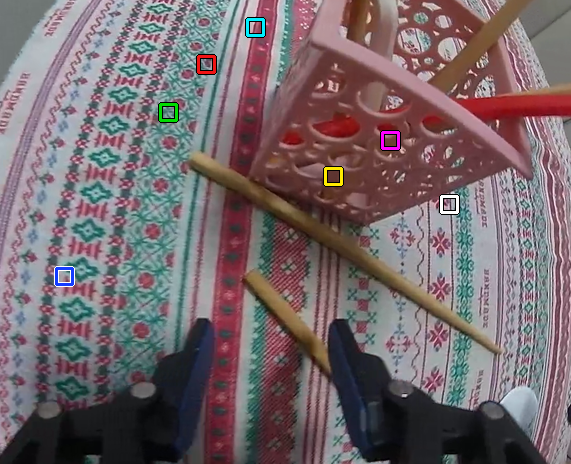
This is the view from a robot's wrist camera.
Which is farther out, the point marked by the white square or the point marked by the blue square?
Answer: the point marked by the white square
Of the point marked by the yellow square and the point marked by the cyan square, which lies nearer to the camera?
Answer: the point marked by the yellow square
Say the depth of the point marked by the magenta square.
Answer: approximately 9.3 cm
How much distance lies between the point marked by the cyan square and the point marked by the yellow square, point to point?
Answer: approximately 12.3 cm
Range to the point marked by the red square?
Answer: approximately 16.2 cm
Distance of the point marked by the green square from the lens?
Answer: approximately 14.8 cm
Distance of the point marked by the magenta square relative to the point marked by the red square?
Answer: approximately 12.0 cm
